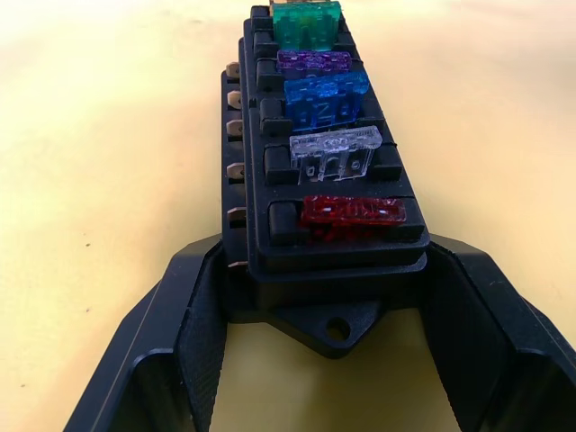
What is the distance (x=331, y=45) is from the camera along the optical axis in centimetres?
12.3

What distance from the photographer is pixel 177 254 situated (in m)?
0.08

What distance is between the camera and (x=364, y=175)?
87 millimetres

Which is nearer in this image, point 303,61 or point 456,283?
point 456,283

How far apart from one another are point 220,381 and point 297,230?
4.2cm

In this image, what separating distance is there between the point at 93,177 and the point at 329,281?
0.09m

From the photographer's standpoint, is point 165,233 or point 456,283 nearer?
point 456,283

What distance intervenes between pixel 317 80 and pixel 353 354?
7.1cm

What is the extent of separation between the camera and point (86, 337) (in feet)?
0.28

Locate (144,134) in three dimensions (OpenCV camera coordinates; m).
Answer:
(-0.052, -0.028, 0.131)

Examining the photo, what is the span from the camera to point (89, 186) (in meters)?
0.12

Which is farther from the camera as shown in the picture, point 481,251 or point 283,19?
point 283,19

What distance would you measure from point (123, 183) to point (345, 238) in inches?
3.13

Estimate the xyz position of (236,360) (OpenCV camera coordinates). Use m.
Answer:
(-0.012, 0.036, 0.087)

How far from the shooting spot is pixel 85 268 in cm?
9.9

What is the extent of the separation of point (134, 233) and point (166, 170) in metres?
0.03

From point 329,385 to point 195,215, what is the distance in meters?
0.06

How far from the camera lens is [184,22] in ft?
0.60

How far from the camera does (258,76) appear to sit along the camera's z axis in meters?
0.11

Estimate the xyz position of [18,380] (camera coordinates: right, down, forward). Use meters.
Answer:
(-0.061, 0.039, 0.081)

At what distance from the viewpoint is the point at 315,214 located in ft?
0.24
